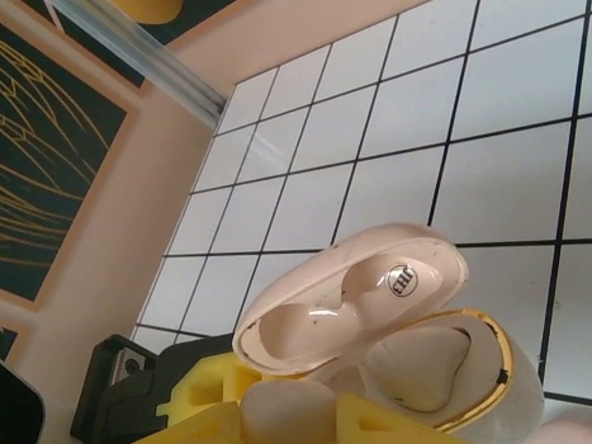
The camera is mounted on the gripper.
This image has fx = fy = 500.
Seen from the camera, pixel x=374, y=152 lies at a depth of 50.0cm.
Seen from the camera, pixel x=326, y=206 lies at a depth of 51.0cm.
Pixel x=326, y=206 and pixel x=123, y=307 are 37.7cm apart.
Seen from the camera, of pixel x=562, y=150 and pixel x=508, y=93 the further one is pixel x=508, y=93.
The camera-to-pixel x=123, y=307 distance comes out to 71.7cm.
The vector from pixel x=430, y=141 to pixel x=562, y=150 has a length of 11.7cm.
